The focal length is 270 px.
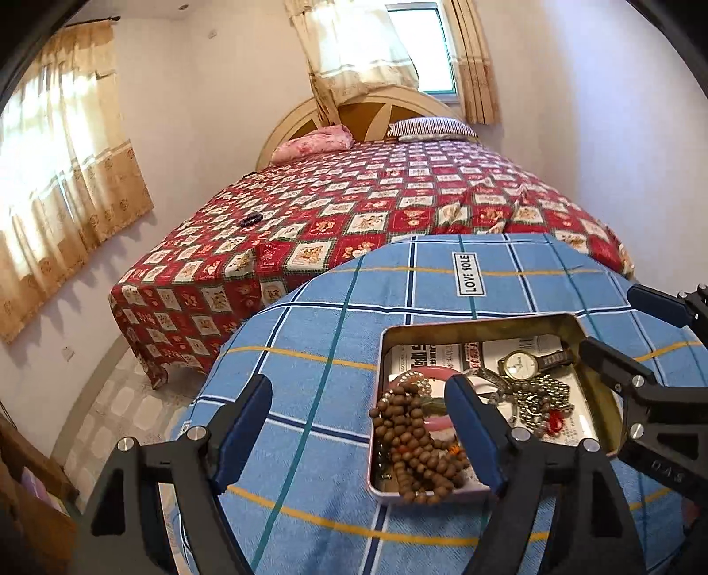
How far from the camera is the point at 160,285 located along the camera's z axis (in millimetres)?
598

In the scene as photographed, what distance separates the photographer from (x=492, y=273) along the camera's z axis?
330 mm

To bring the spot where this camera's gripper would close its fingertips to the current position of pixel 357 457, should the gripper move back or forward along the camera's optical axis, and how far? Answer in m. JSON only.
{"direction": "forward", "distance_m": 0.063}

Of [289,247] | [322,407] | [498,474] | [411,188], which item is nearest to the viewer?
[498,474]

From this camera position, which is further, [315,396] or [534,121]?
[534,121]

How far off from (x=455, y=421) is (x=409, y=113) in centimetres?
227.3

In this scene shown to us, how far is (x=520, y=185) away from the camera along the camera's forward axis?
1.984 feet

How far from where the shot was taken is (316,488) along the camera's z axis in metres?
0.172

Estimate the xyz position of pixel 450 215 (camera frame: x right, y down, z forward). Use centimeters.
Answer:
(18.0, -17.1, 48.2)

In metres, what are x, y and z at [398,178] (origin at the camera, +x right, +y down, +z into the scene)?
(0.141, -0.420, 0.835)

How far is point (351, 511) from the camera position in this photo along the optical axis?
156mm

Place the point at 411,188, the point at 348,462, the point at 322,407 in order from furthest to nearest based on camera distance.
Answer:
1. the point at 411,188
2. the point at 322,407
3. the point at 348,462

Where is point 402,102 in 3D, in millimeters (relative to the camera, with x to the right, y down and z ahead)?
(360, -1572, 1674)

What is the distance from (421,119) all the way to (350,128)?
60.6 centimetres

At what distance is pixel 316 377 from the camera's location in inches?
10.21

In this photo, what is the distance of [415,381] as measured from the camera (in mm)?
225

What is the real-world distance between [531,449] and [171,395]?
1375 millimetres

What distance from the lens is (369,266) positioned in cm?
38.3

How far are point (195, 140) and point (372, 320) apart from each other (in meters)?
2.652

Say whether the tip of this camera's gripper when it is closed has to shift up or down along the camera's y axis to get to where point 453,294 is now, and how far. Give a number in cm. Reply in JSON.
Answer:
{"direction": "up", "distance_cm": 4.7}

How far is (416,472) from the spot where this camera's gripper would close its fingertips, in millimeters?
82

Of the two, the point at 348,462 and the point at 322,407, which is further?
the point at 322,407

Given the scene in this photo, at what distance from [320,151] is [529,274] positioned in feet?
5.742

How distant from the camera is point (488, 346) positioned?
24.3 centimetres

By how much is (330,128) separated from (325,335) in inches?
79.69

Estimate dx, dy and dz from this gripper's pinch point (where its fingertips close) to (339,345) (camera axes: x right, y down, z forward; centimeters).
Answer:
(-1.8, 0.9, 15.7)

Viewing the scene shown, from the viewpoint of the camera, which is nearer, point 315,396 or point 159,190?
point 315,396
